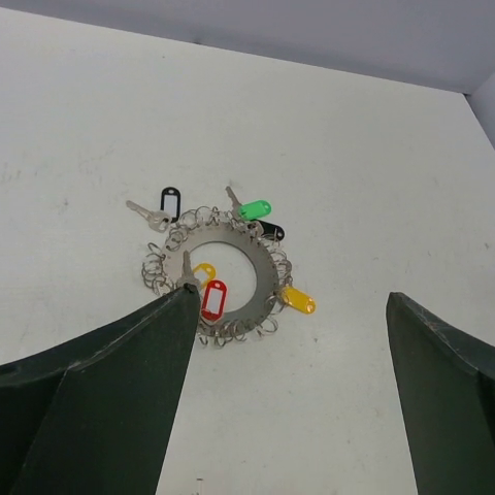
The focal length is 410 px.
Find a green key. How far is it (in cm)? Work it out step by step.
Position in the image: (259, 208)
Endpoints: (240, 214), (269, 205)
Apparent size = sqrt((269 - 240)^2 + (214 - 205)^2) = 30 px
True size ≈ 4.1 cm
Distance from the camera = focal length * true size / apparent size = 410 * 4.1 / 30 = 56.0 cm
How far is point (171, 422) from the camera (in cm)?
12.4
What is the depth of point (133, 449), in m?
0.097
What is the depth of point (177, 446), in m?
0.366
